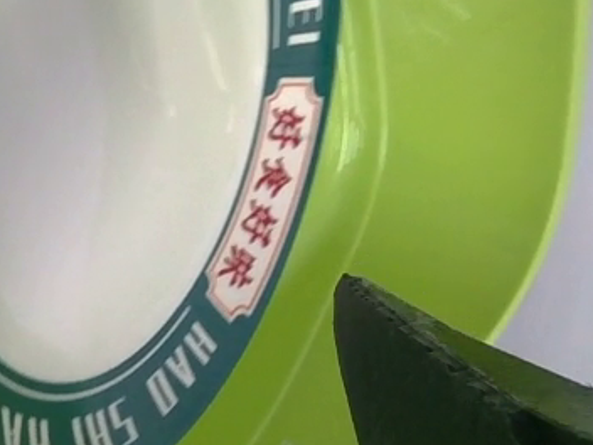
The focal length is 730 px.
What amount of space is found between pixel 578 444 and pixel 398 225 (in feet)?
0.769

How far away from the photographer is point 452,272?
11.79 inches

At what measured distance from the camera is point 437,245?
11.90 inches

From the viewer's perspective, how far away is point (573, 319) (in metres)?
0.521

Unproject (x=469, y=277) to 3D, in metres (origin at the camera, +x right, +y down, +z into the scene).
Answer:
(0.063, 0.021, 0.297)

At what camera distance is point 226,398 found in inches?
11.18

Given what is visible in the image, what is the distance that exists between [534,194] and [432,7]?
0.253 feet

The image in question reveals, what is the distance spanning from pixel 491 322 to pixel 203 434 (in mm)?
115

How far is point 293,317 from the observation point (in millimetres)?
301

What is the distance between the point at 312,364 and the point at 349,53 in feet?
0.390

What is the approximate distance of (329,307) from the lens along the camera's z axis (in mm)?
303

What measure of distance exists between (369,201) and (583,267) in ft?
0.774

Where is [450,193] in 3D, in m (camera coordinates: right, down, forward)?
(0.057, -0.011, 0.297)

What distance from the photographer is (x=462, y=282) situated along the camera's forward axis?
29.8 centimetres

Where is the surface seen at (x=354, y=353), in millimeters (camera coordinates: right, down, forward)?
(10, 24, 141)

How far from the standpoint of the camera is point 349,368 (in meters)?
0.145

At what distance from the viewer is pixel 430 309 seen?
0.296 m

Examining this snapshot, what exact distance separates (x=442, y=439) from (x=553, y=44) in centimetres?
17.5
